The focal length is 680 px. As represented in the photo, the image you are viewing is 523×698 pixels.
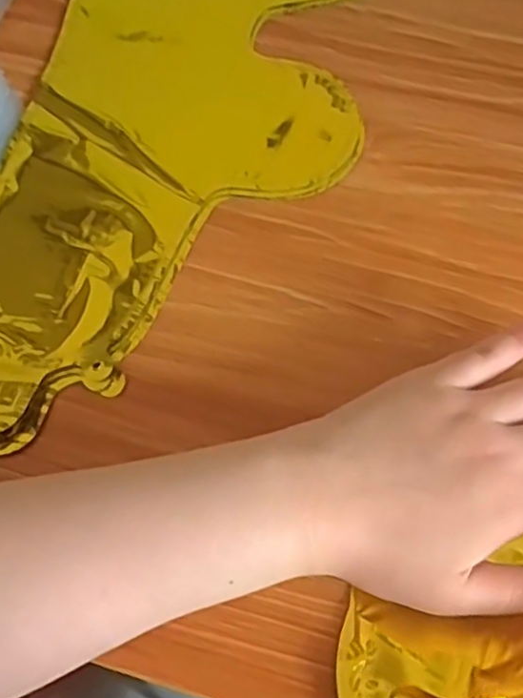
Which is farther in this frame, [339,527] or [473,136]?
[473,136]

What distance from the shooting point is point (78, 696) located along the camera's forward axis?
478 millimetres

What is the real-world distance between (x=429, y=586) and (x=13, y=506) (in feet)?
0.545

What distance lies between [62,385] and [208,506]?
121mm

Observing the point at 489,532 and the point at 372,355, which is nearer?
the point at 489,532

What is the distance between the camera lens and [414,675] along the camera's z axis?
0.260 meters

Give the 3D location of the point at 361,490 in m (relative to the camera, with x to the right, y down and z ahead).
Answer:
(0.039, 0.055, 0.261)

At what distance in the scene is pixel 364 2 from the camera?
0.443m

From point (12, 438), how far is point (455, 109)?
0.300 metres

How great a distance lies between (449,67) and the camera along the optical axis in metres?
0.412

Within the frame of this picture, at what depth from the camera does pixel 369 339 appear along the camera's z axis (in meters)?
0.342

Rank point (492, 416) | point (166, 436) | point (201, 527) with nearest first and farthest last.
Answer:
point (201, 527) < point (492, 416) < point (166, 436)

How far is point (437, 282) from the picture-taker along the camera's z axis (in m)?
0.350

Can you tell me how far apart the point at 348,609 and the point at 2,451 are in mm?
177

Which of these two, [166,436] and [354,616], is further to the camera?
[166,436]

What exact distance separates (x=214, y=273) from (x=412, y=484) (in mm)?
160

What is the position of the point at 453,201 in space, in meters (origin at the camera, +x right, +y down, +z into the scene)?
(0.104, -0.079, 0.371)

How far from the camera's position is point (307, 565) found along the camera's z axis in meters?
0.261

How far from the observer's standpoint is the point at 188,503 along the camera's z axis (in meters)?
0.257

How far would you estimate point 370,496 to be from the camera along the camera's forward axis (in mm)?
261

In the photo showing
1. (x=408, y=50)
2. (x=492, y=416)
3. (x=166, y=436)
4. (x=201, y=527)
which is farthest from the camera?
(x=408, y=50)

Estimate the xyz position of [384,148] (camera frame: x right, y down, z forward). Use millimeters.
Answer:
(69, -112, 390)
